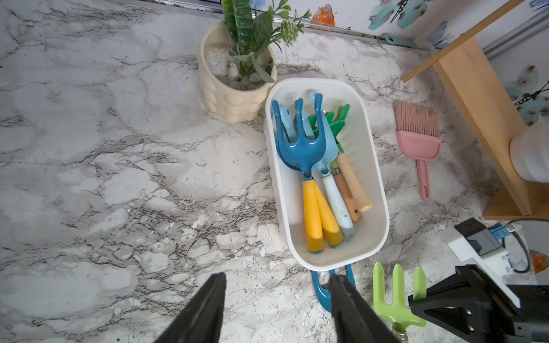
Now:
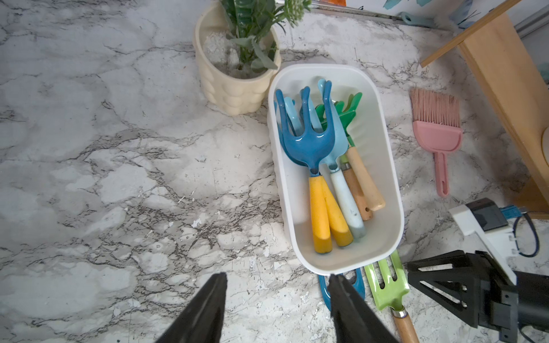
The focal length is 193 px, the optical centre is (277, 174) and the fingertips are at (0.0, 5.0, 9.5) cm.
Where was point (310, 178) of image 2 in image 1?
[304, 181]
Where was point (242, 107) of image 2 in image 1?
[240, 115]
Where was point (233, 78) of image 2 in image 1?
[233, 89]
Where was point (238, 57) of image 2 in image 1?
[238, 71]
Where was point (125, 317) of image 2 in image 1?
[125, 316]
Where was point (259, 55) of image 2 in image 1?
[258, 70]
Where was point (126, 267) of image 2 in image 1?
[127, 267]
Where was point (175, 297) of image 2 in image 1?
[174, 296]
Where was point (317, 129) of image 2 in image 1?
[310, 136]
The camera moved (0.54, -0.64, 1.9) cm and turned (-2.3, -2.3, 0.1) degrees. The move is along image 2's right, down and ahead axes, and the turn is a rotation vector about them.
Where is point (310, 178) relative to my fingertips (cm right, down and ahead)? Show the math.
Match in image 1: (304, 181)
Lens distortion: small
With the camera's turn undone = (304, 181) rotated by (2.3, 2.3, -0.1) degrees = (312, 173)
Parallax in y = 173 - 178 = -5 px, too small to triangulate
Depth by eye ≈ 27.0 cm
Right of the camera ≈ 4.7 cm
Down from the camera ≈ 0.4 cm
Offset = (right, down, depth) - fingertips = (4.7, 0.4, 27.0) - (0.0, 5.0, 9.5) = (4.7, -4.6, 17.5) cm
Between the fingers? no
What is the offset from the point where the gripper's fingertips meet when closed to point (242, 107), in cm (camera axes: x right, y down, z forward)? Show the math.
Match in image 1: (240, 115)
Lens distortion: small
With the camera's turn undone = (240, 115) rotated by (2.3, 2.3, -0.1) degrees = (247, 107)
Parallax in x = 247 - 242 = 5 px, too small to triangulate
Depth by eye ≈ 25.3 cm
Right of the camera ≈ -4.6 cm
Down from the camera ≈ -8.3 cm
Offset = (right, down, depth) - fingertips = (-4.6, -8.3, 25.3) - (0.0, 5.0, 9.5) = (-4.6, -13.3, 15.8) cm
Between the fingers? no
